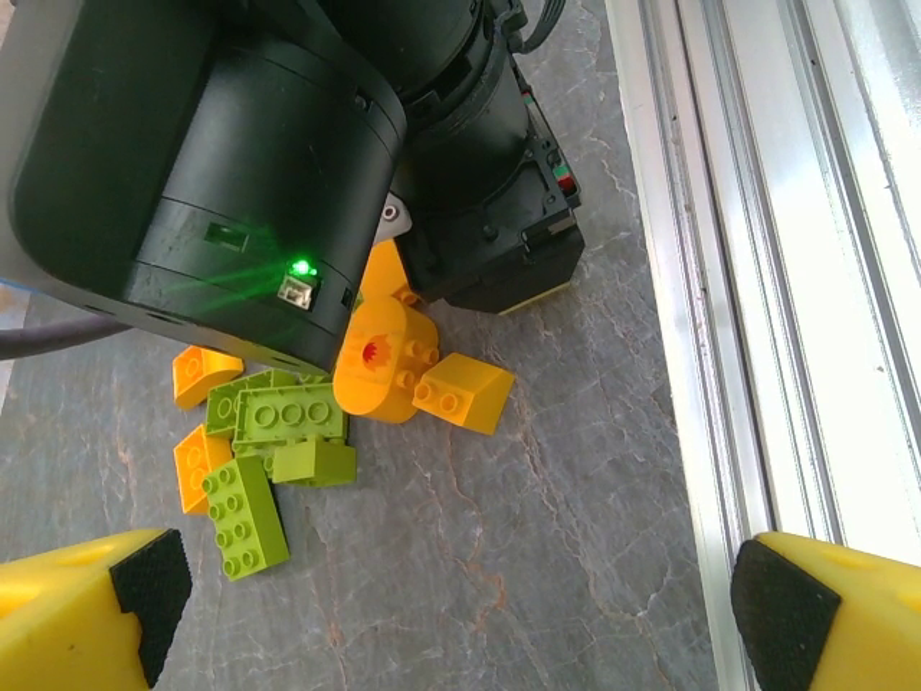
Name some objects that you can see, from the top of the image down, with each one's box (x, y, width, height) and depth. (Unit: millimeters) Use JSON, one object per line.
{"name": "orange toy brick", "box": [334, 297, 105, 126], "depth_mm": 284}
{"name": "orange toy brick", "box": [413, 354, 102, 81], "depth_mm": 257}
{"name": "green toy brick", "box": [206, 370, 92, 69], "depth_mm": 364}
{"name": "green toy brick", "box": [233, 384, 115, 69], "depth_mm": 328}
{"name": "orange toy brick", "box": [174, 425, 59, 89], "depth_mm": 363}
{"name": "green toy brick", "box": [266, 436, 91, 52], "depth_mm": 293}
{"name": "green toy brick", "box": [203, 456, 86, 126], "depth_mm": 317}

